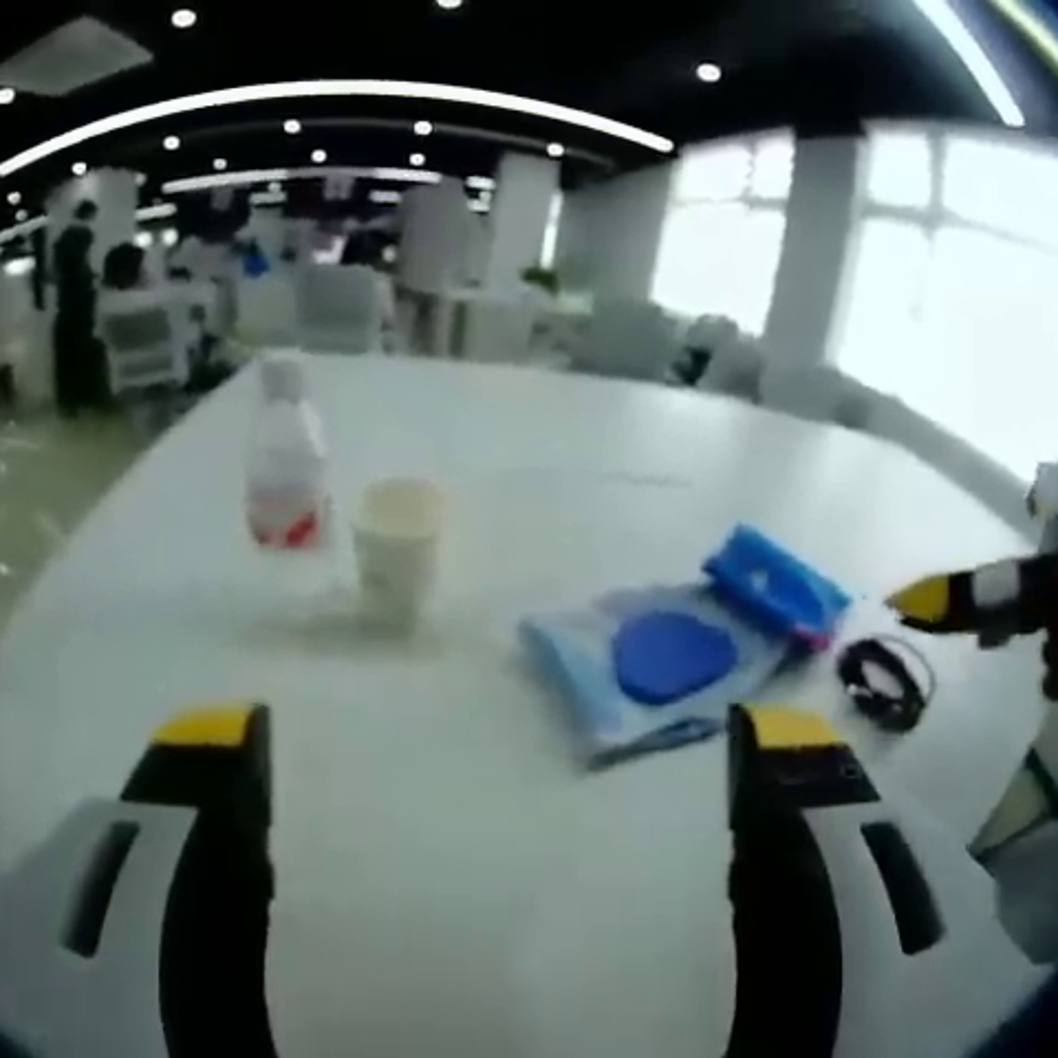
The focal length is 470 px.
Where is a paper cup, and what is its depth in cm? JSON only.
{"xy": [397, 547], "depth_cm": 27.4}
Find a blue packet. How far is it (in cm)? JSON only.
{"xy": [772, 585], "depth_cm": 34.5}
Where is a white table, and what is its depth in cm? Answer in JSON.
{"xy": [497, 728], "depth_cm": 25.0}
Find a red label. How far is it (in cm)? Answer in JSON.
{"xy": [292, 536], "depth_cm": 26.0}
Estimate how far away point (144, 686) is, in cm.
21.8
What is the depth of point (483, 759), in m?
0.231
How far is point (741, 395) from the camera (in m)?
1.919
